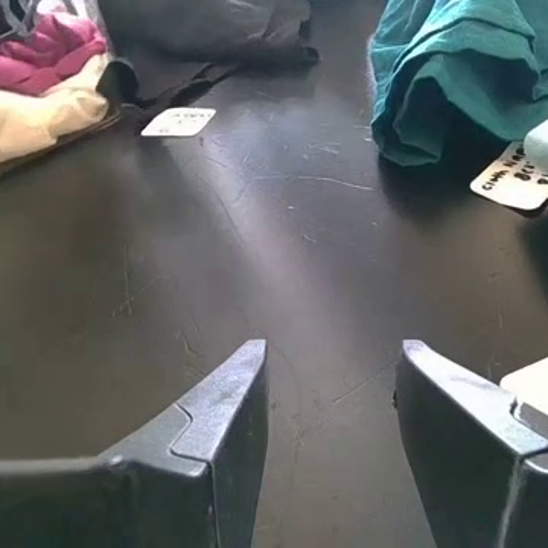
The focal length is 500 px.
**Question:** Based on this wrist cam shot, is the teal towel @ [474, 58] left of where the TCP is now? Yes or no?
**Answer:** no

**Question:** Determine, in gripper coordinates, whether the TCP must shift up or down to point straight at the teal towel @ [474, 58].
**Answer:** up

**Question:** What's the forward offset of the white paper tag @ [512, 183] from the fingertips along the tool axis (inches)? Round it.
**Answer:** 6 in

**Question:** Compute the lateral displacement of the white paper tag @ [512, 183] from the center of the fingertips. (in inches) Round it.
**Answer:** 4 in right

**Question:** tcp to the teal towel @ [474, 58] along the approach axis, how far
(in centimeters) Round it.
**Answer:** 16 cm

